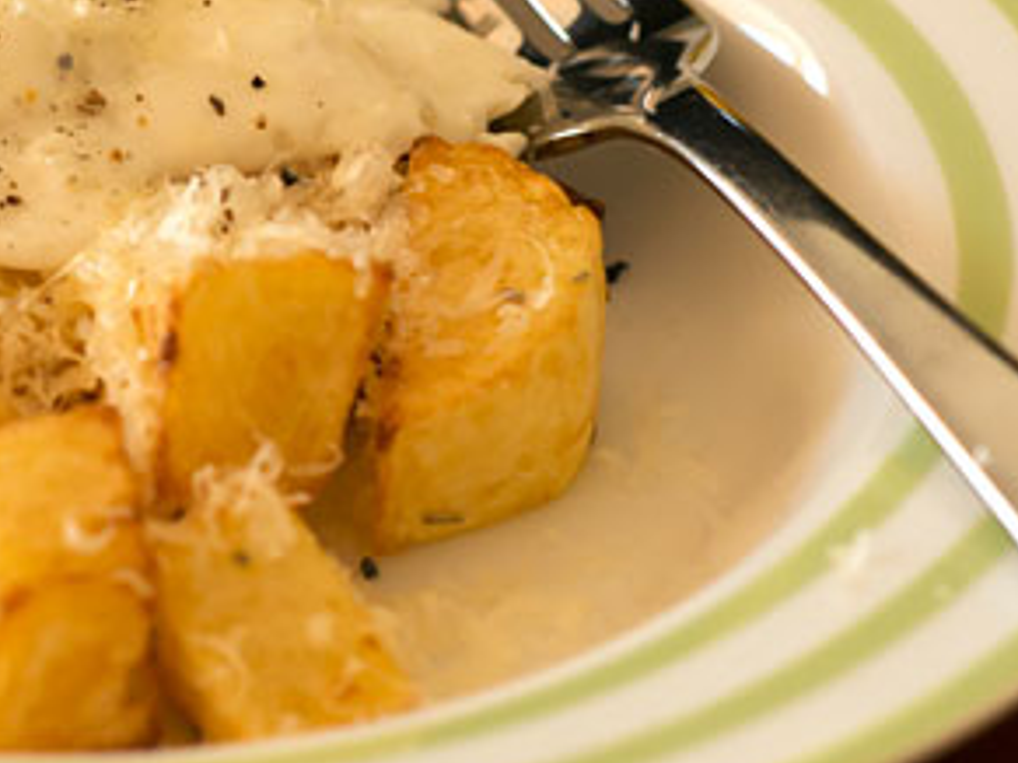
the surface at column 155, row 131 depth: 0.536 meters
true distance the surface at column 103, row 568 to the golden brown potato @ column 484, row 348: 0.052 meters
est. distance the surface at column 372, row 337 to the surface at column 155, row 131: 0.035 meters
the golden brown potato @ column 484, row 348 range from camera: 0.509 meters
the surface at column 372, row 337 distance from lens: 0.514 meters
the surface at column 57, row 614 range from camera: 0.473 meters
